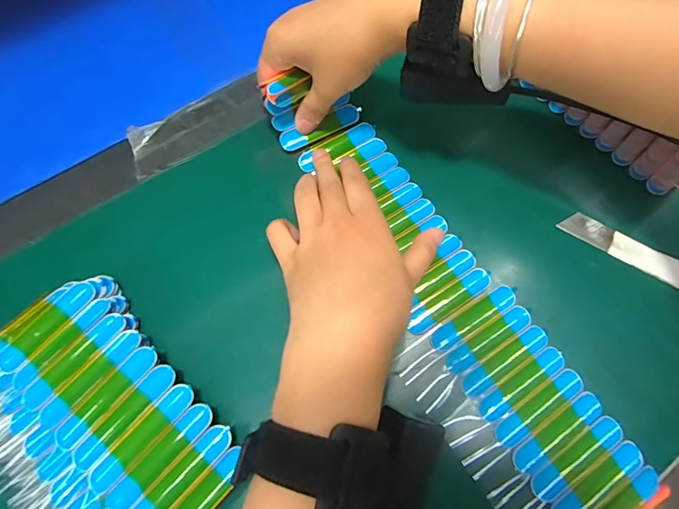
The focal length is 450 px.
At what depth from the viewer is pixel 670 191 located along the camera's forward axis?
0.984 ft

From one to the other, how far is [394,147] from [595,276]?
0.549 ft

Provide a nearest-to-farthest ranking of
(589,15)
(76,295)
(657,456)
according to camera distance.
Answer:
1. (589,15)
2. (657,456)
3. (76,295)

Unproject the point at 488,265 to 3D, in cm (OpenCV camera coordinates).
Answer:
(10.0, 0.6, 29.0)

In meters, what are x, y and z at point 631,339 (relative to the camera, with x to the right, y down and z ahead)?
(0.187, 0.053, 0.272)

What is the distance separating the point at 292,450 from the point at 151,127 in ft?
0.889

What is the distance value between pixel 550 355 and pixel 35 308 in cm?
31.4

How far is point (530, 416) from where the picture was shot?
260 millimetres

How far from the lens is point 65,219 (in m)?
0.338

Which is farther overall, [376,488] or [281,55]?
[281,55]

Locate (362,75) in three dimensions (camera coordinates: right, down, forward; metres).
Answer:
(0.015, -0.111, 0.267)

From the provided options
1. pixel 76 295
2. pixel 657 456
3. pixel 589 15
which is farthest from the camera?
pixel 76 295

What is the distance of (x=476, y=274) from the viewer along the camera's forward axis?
289 mm

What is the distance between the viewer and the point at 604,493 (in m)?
0.244

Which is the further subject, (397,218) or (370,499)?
(397,218)

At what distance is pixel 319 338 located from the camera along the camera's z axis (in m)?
0.213

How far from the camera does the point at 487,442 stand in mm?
259

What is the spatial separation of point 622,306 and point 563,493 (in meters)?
0.119

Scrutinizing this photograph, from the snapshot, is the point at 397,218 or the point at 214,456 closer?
the point at 214,456

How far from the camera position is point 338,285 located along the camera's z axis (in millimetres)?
232

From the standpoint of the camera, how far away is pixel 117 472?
0.258 m

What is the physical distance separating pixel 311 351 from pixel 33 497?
0.172 m

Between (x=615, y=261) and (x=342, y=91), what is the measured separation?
21.6 cm
